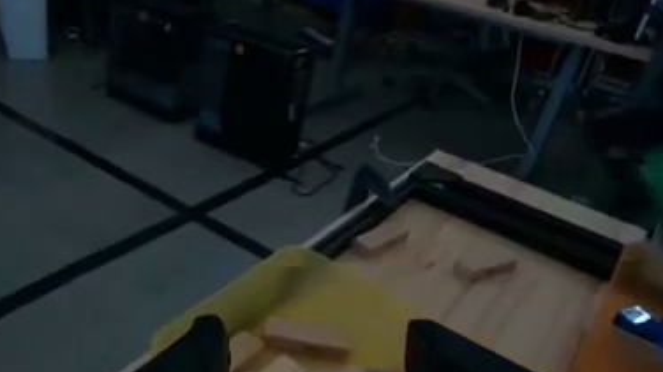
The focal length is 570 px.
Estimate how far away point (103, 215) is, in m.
2.151
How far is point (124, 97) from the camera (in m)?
3.075
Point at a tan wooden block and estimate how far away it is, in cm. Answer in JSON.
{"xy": [381, 238], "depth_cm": 64.9}
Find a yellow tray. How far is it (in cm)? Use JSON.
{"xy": [298, 288], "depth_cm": 52.8}
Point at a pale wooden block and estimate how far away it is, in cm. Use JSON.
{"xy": [314, 341], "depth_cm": 48.9}
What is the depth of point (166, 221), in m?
2.184
